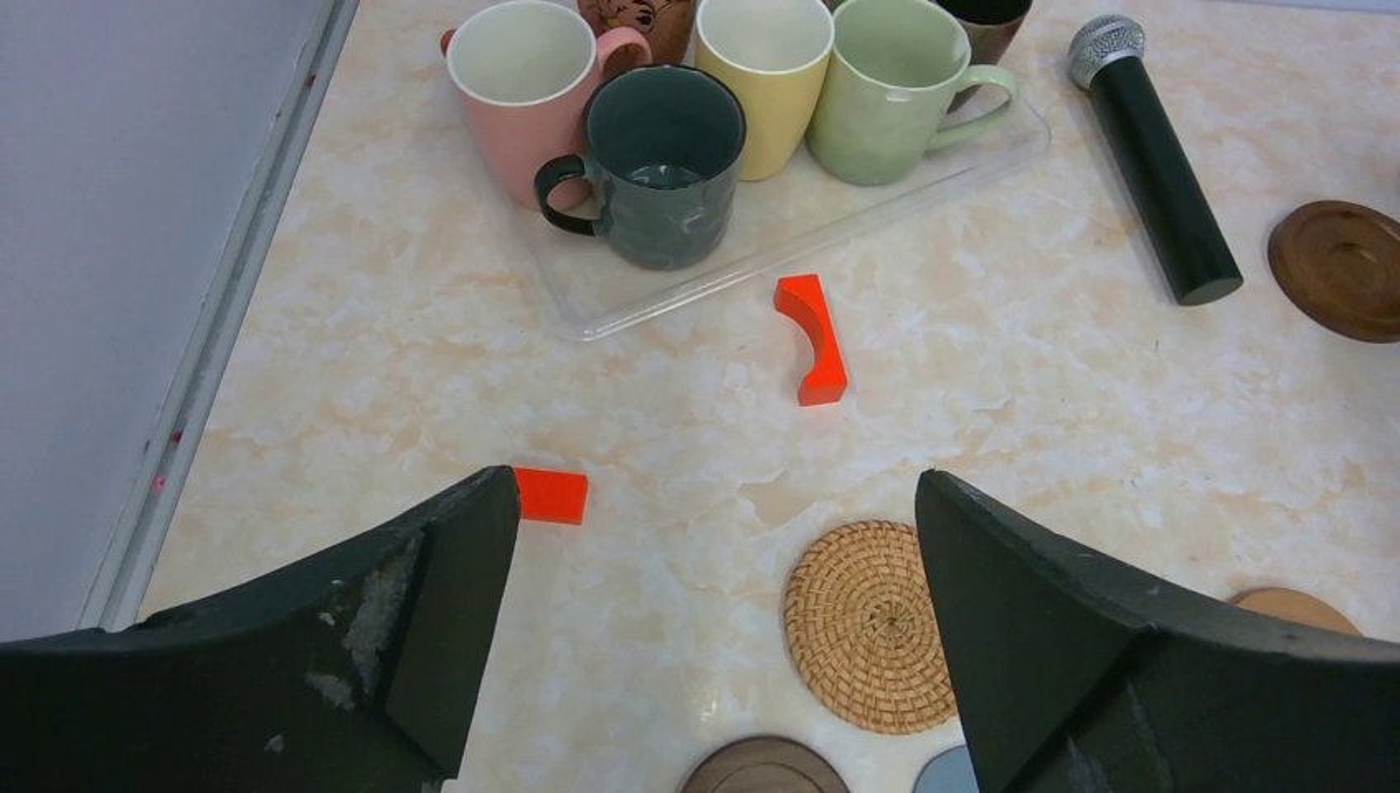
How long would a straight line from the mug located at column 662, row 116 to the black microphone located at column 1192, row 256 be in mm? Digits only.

346

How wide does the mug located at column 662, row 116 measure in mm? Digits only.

90

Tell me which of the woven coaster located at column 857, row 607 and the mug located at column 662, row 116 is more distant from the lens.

mug

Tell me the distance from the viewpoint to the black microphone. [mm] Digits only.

449

